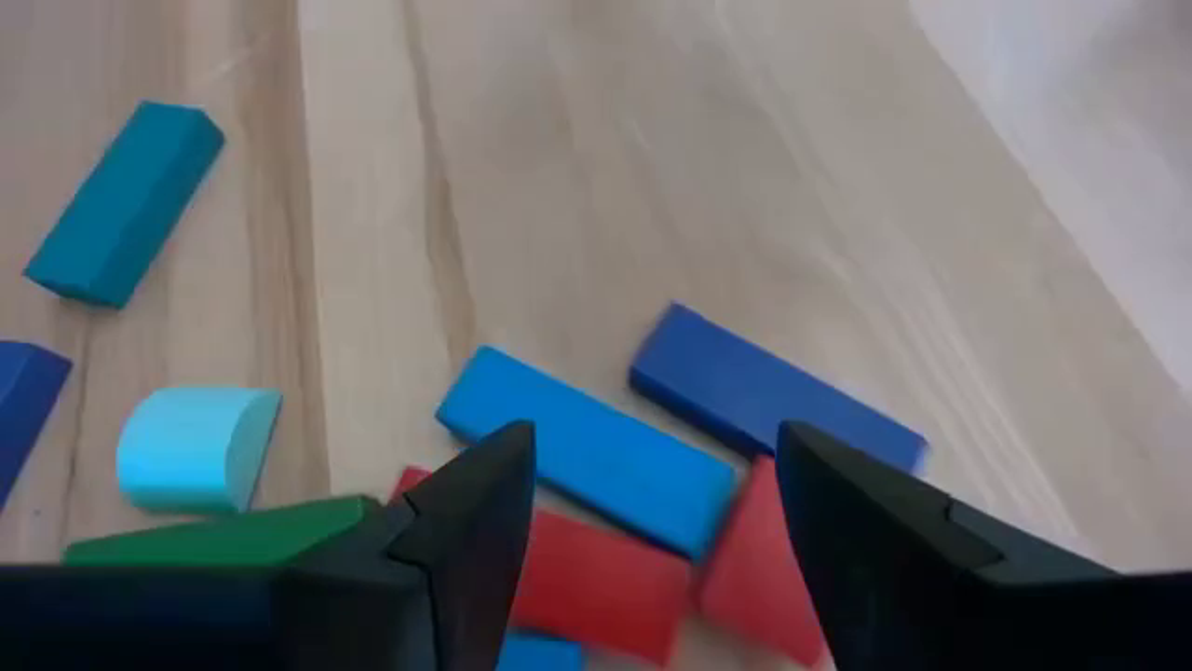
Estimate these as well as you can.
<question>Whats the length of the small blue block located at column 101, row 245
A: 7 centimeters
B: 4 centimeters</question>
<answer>A: 7 centimeters</answer>
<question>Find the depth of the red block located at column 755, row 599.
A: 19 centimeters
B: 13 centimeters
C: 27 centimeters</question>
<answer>B: 13 centimeters</answer>
